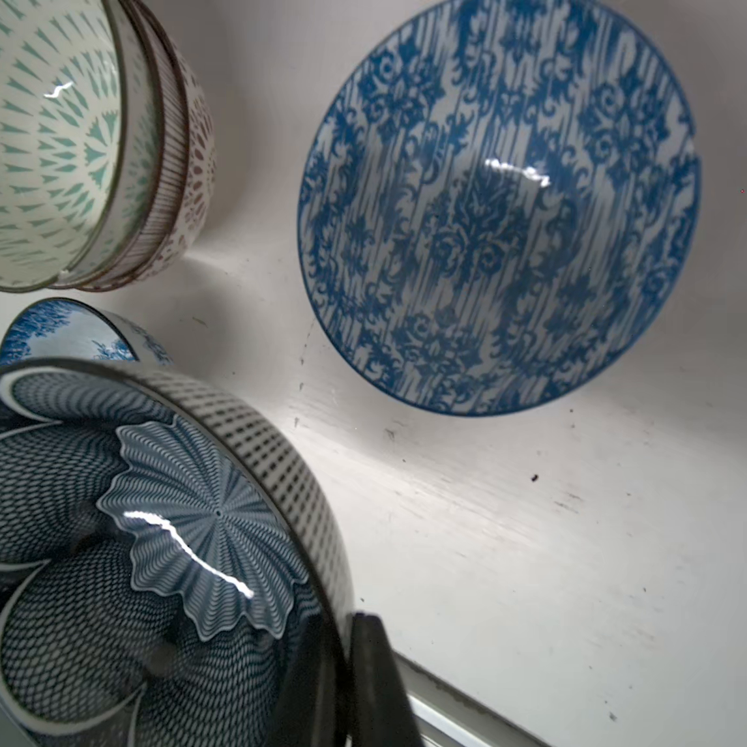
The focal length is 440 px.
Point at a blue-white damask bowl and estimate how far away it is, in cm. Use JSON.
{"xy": [502, 186], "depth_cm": 17.1}
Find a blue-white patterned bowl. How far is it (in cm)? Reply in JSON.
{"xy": [58, 327], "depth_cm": 22.7}
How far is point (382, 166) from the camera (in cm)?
17.1
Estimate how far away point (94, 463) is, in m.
0.129
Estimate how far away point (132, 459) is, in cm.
13.3
